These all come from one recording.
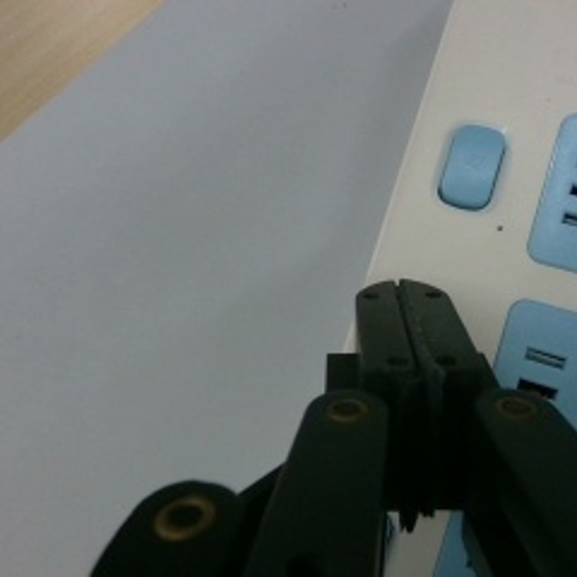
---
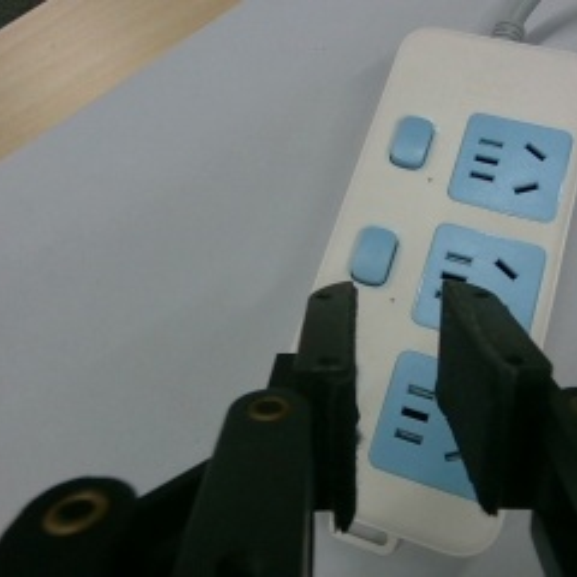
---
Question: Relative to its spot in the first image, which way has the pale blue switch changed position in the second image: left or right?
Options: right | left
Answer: left

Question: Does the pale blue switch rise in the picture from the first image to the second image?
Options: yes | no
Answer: no

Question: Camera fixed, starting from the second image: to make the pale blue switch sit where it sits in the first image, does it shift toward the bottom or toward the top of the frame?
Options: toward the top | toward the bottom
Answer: toward the top

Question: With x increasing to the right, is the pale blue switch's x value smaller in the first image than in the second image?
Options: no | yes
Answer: no

